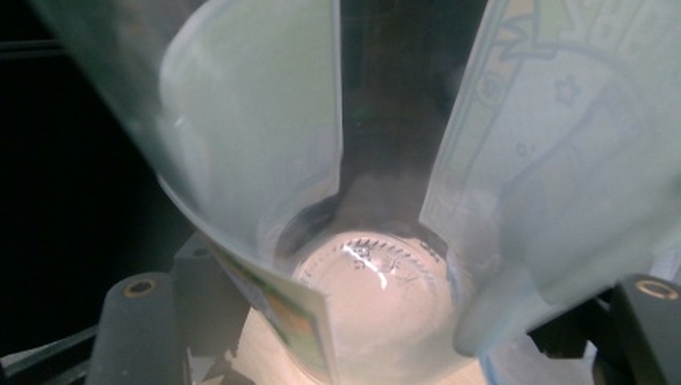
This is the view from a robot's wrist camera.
Is point (61,292) more distant from the camera than 200 centimeters?
1. No
2. Yes
=> 1
Say the depth of point (156,228).
1. 121.4 centimeters
2. 185.6 centimeters
=> 1
Camera distance of point (76,204)?
1. 148.5 centimeters
2. 106.0 centimeters
=> 2
How far away from the viewer does point (105,190) sit?
1. 235.3 centimeters
2. 509.4 centimeters
3. 108.7 centimeters
=> 3
From where the camera stands, is point (65,137) or point (137,217) closer?
1. point (137,217)
2. point (65,137)
=> 2
